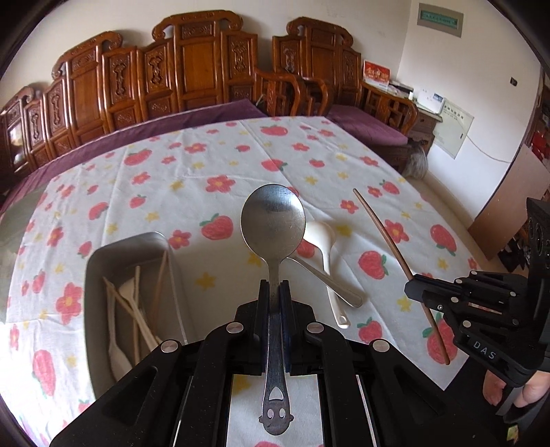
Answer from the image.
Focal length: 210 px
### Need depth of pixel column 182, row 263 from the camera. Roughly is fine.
26 cm.

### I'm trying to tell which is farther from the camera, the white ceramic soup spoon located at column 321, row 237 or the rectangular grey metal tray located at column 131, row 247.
The white ceramic soup spoon, I'd say.

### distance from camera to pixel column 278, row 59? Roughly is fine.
I'd estimate 97 cm.

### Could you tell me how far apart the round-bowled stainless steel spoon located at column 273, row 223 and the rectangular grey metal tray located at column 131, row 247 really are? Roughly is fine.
About 20 cm apart.

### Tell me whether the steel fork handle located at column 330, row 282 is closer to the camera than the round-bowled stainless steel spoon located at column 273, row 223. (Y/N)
N.

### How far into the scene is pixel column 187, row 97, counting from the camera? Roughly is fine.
Close to 93 cm.

